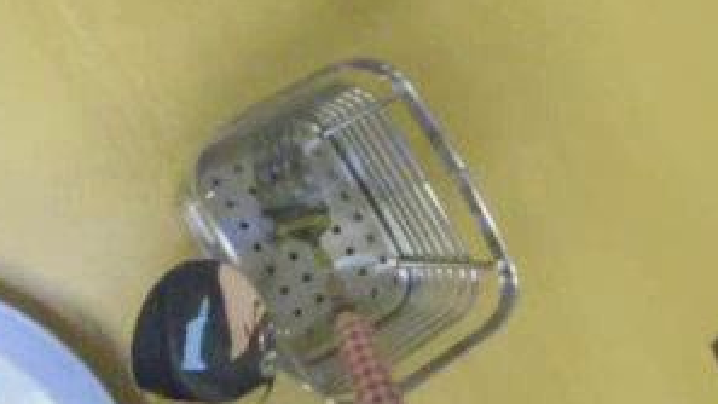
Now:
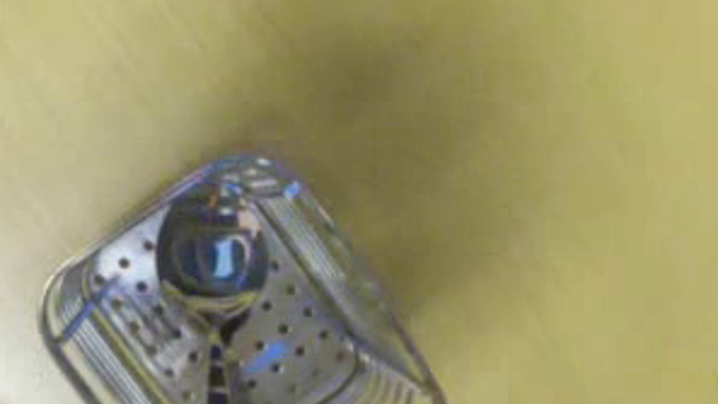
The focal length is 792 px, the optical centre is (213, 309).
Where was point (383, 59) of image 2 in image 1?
[437, 37]
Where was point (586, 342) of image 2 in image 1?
[595, 295]
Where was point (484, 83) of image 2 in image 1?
[518, 66]
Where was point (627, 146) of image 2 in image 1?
[633, 130]
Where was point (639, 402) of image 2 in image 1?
[640, 354]
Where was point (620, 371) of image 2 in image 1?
[624, 324]
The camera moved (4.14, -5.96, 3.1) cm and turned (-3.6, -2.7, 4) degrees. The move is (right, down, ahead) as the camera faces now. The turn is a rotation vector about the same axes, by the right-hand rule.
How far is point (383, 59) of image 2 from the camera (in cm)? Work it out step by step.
In image 1: (437, 37)
Lens distortion: too large to triangulate
Depth ≈ 29.0 cm
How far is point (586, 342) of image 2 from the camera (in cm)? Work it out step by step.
In image 1: (595, 295)
Lens distortion: too large to triangulate
Depth ≈ 31.6 cm
